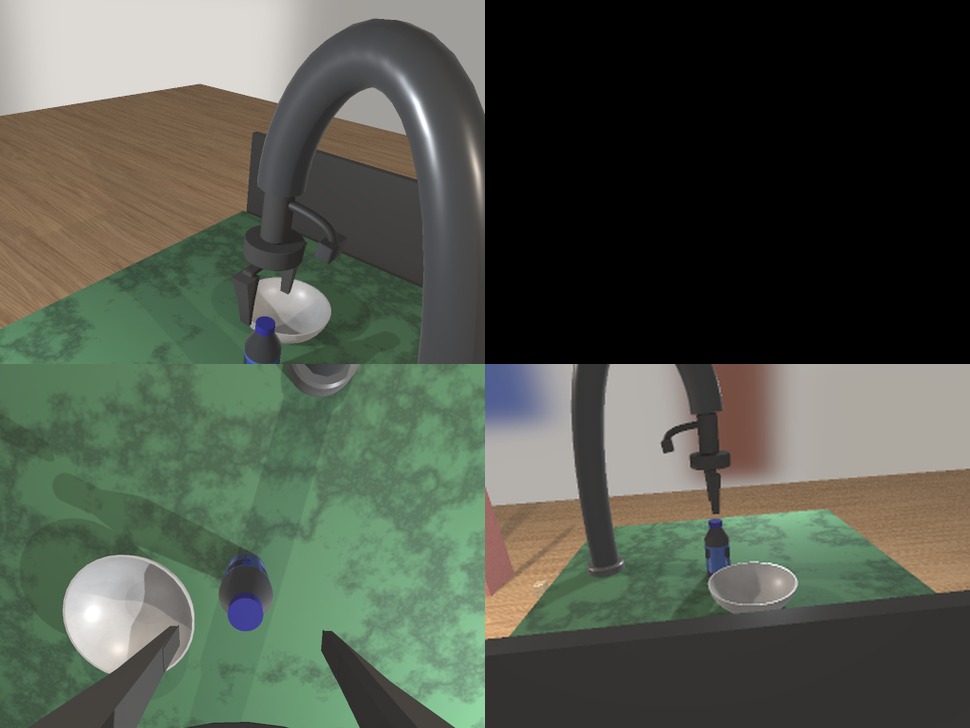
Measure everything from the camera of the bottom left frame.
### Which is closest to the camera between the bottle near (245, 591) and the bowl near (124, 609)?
the bottle

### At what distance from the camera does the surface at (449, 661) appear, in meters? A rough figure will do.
0.31 m

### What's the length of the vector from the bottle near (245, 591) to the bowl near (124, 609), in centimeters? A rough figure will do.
23 cm

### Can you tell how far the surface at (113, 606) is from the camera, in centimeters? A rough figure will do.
30 cm

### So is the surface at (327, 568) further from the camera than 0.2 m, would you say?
yes

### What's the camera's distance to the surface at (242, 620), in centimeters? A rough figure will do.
17 cm

